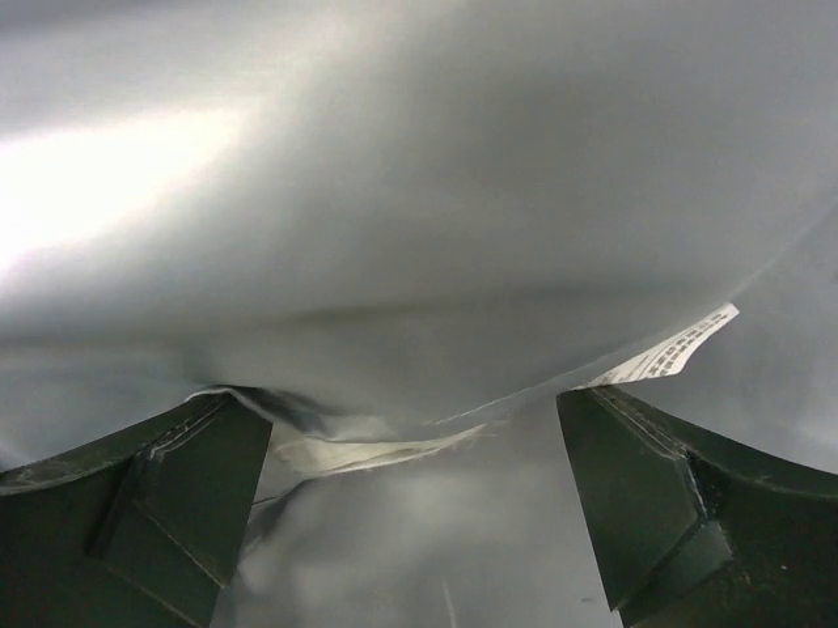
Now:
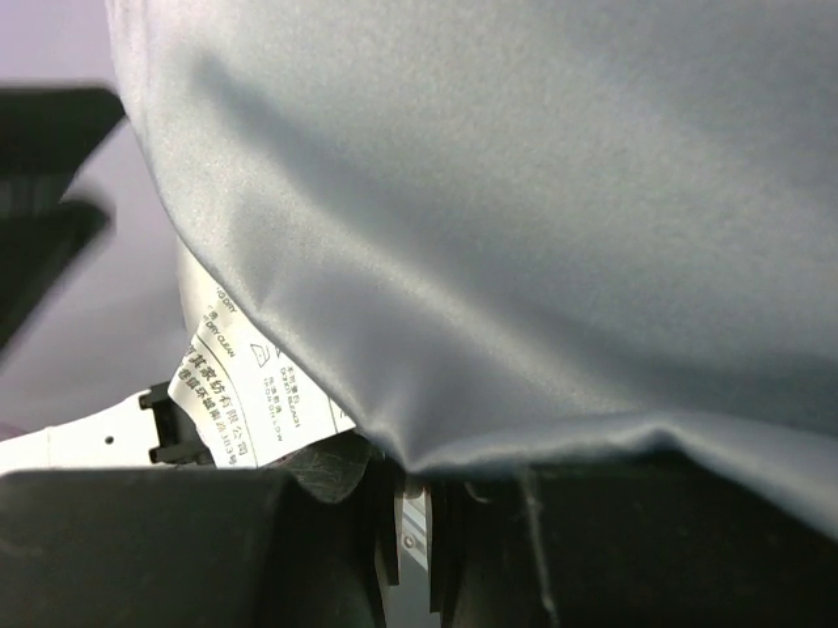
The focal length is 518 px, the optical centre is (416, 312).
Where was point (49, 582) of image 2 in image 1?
on the gripper
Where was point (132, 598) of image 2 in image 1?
on the gripper
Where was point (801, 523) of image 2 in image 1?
on the gripper
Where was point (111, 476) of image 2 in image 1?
on the gripper
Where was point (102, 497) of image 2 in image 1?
on the gripper
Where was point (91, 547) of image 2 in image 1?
on the gripper
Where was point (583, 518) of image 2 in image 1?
on the gripper
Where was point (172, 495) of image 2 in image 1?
on the gripper
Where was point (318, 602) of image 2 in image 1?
on the gripper
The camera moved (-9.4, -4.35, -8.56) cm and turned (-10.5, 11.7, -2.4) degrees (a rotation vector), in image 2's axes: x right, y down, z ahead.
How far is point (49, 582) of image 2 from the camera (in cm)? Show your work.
Match in image 1: it moves with the camera, so can't triangulate
Estimated depth ≈ 2.9 cm
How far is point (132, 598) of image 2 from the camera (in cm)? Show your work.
Match in image 1: it moves with the camera, so can't triangulate
Estimated depth ≈ 2.8 cm
